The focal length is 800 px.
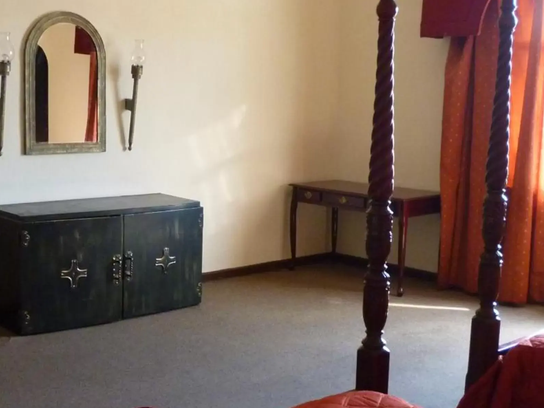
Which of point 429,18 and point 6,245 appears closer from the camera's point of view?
point 6,245

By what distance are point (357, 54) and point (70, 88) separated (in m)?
2.31

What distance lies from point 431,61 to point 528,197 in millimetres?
1185

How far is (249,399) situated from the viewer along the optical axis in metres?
3.40

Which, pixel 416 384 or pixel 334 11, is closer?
pixel 416 384

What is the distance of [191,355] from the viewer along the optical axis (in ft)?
12.9

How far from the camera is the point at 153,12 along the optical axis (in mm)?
4920

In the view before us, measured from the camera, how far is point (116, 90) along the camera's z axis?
4802mm

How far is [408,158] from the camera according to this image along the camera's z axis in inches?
226

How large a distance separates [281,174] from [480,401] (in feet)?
11.2

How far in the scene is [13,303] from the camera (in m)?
4.09

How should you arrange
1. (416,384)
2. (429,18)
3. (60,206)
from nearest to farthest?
(416,384) < (60,206) < (429,18)

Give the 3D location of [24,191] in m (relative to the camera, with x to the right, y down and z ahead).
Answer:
(-1.41, -0.07, 4.46)

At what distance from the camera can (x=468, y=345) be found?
13.5 ft

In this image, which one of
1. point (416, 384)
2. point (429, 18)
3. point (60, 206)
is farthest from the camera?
point (429, 18)

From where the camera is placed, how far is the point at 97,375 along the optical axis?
3.59m

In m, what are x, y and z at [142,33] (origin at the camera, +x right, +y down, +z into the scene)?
(-0.80, -1.06, 4.88)

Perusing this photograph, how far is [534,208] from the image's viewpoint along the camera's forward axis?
501 centimetres

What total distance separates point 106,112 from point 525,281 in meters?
2.77

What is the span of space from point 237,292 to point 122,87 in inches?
59.2

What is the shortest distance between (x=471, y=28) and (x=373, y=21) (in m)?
0.95

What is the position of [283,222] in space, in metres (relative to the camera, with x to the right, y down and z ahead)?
(0.08, 0.14, 5.91)
